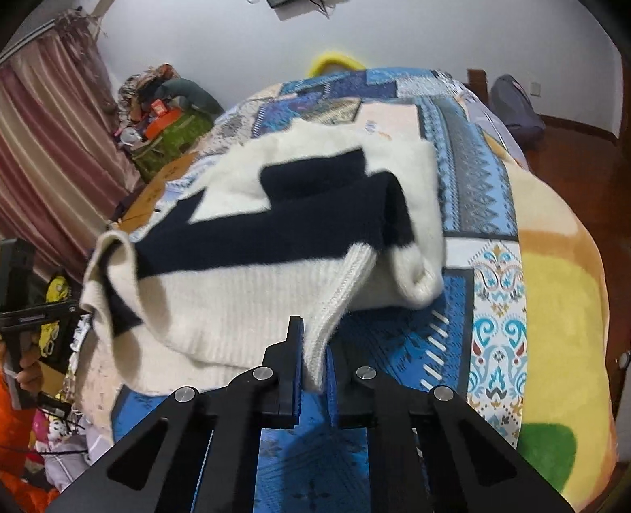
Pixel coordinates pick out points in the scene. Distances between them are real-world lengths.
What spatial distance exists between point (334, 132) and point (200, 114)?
1.74m

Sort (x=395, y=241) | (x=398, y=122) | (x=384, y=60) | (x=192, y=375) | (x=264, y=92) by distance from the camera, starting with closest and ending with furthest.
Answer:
(x=395, y=241) → (x=192, y=375) → (x=398, y=122) → (x=264, y=92) → (x=384, y=60)

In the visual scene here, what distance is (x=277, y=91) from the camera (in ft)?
2.34

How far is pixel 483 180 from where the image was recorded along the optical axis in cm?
18.4

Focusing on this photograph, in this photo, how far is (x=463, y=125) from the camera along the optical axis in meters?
0.23

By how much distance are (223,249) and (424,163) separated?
15.2 centimetres

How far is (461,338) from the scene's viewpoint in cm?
13.1

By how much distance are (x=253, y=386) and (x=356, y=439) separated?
0.09 meters

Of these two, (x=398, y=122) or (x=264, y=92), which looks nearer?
(x=398, y=122)

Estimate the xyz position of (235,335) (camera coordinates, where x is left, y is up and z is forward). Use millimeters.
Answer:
(49, -48, 143)

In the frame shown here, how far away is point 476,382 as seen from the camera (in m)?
0.11

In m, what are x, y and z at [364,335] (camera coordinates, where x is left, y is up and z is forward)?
(-0.032, -0.051, 0.156)

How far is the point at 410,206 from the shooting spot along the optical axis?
151 mm

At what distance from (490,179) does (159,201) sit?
719 mm

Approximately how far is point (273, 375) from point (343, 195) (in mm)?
96

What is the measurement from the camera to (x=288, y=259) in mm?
131

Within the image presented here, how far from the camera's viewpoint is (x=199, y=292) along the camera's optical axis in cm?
15.1

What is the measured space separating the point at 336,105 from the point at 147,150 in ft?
5.38

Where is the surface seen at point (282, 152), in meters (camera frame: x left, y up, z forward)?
(0.040, 0.127, 0.287)

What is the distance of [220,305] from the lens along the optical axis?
0.15 m

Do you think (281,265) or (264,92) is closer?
(281,265)

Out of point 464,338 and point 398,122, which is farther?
point 398,122

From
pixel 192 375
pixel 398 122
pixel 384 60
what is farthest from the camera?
pixel 384 60
